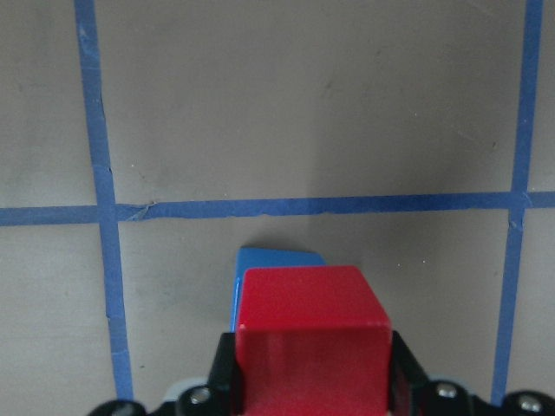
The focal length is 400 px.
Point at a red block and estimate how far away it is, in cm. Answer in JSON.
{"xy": [313, 337], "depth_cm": 12.5}
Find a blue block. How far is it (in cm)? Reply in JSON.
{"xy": [249, 257], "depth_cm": 21.7}
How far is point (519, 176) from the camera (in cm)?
23.4
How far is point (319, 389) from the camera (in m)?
0.128
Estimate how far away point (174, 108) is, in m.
0.213
